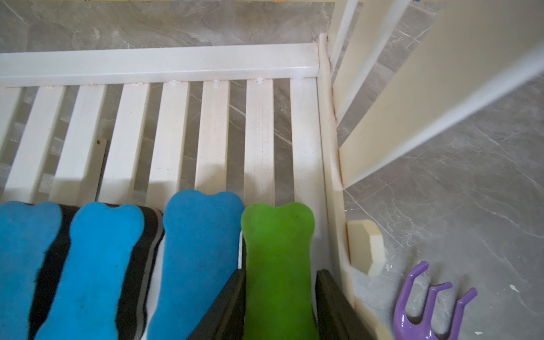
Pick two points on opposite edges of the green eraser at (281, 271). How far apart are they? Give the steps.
Physical span: about 3.0 cm
Edge pixels: (245, 272), (310, 271)
Span in the image = sqrt((310 - 245)^2 + (272 - 271)^2) = 65 px
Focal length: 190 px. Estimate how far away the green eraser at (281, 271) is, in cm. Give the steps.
Depth = focal length * physical span / span in the image = 190 * 3.0 / 65 = 8.8 cm
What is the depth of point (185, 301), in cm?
8.9
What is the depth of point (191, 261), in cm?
9.4
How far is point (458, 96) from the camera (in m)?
0.043
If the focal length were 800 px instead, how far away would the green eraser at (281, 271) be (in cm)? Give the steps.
Depth = focal length * physical span / span in the image = 800 * 3.0 / 65 = 36.9 cm
